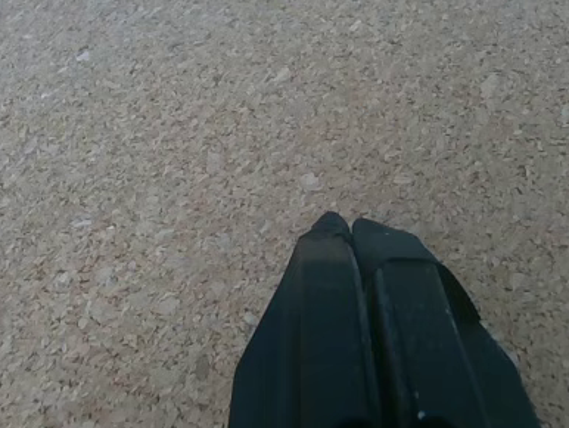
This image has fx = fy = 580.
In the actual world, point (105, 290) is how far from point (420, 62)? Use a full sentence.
Going straight from point (105, 290) to point (420, 62) covers 3.4 in.

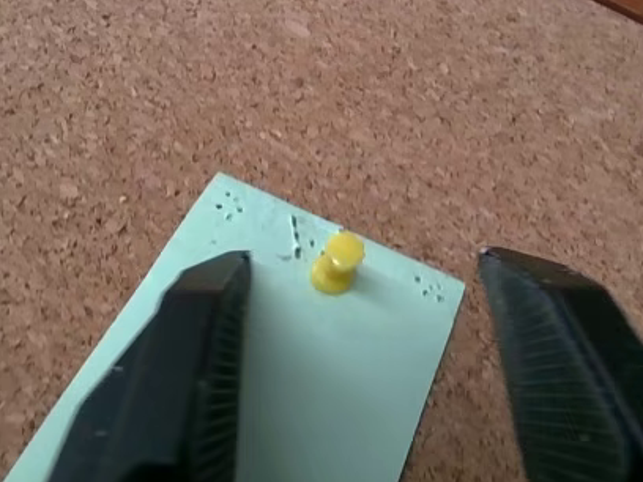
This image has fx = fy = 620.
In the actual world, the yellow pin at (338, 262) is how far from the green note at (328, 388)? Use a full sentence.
Going straight from the yellow pin at (338, 262) to the green note at (328, 388) covers 0.8 in.

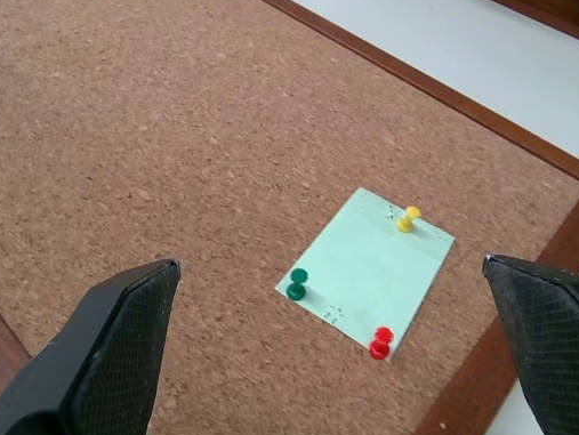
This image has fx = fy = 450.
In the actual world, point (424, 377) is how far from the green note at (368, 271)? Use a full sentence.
Going straight from point (424, 377) to the green note at (368, 271) covers 1.8 in.

